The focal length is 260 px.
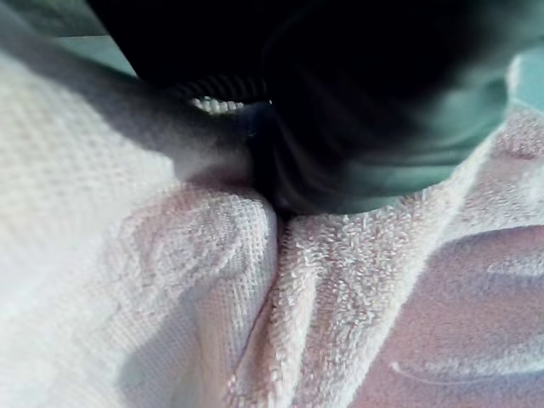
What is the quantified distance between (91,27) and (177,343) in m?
0.15

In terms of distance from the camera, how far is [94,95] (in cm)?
6.6

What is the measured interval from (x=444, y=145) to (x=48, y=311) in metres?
0.13

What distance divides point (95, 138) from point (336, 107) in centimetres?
6.5

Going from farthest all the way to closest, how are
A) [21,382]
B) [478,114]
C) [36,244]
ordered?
[21,382] → [36,244] → [478,114]

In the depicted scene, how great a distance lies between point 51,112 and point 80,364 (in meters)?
0.09

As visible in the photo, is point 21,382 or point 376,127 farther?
point 21,382

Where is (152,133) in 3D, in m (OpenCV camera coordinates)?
(-0.039, -0.025, 0.080)

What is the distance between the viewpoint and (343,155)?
0.07 metres

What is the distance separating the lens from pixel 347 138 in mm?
69

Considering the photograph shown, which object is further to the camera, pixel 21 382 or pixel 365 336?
pixel 21 382

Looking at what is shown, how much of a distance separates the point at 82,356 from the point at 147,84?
0.10 meters

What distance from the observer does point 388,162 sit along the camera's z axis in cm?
7.2

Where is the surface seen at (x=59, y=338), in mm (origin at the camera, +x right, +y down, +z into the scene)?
(-80, 45, 92)

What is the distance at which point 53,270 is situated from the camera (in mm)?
81

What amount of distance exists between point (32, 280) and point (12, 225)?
2.2cm

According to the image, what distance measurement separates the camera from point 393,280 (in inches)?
2.81

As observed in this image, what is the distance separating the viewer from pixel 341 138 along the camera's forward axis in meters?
0.07

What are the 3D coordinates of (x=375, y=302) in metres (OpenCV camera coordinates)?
(0.026, 0.024, 0.069)

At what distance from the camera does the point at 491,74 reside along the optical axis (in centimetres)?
4.0

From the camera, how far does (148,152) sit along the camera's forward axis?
80 millimetres

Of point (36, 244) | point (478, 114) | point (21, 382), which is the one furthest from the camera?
point (21, 382)

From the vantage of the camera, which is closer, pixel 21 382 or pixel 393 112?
pixel 393 112
